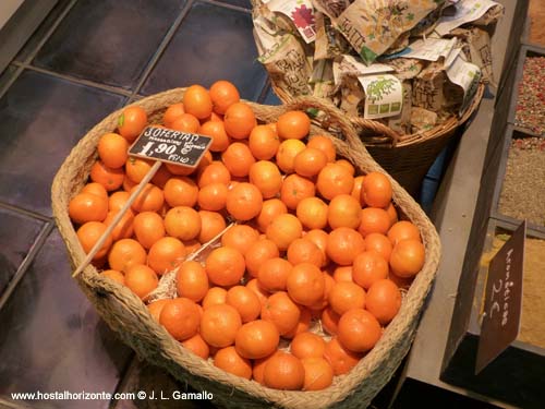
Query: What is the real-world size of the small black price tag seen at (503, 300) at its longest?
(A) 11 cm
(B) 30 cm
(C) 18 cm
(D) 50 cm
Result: (C) 18 cm
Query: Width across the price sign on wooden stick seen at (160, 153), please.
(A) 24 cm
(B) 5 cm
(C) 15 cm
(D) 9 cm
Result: (D) 9 cm
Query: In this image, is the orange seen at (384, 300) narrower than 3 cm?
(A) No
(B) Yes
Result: (A) No
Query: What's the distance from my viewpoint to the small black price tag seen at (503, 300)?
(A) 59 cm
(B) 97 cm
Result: (B) 97 cm
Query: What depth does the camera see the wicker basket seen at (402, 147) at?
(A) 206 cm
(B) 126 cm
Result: (B) 126 cm
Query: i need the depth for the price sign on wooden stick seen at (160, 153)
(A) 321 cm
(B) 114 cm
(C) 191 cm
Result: (B) 114 cm
